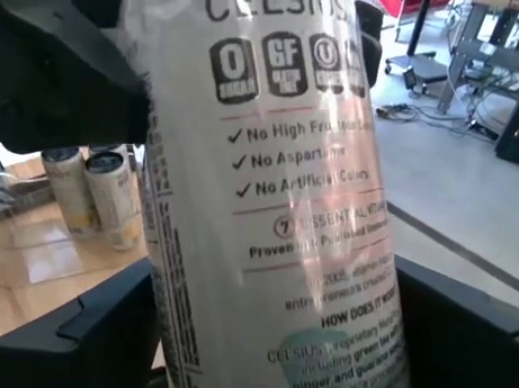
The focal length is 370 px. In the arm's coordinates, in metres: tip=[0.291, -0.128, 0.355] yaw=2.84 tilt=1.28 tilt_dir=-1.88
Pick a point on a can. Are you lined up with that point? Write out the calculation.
Can: at (266, 202)
Where the gripper would land if lowered straight down: (273, 264)
Offset right in the picture ~ -0.006 m
Offset up in the picture ~ -0.024 m, ignoring height (the point only appears above the landing spot because of the viewpoint)
Picture right, in the arm's axes = (cos(yaw), sin(yaw)) = (cos(2.84), sin(2.84)) = (-0.955, 0.297)
Picture up, in the arm's axes = (-sin(yaw), cos(yaw)) = (-0.297, -0.955)
Move = offset right * picture right + offset up * picture up = -0.006 * (-0.955, 0.297) + (-0.024) * (-0.297, -0.955) = (0.013, 0.021) m
New position = tip + move = (0.291, -0.128) + (0.013, 0.021) = (0.304, -0.107) m
Distance to move = sqrt(0.013**2 + 0.021**2) = 0.025 m
Lined up (within 0.02 m)? 0.025 >= 0.02, so no
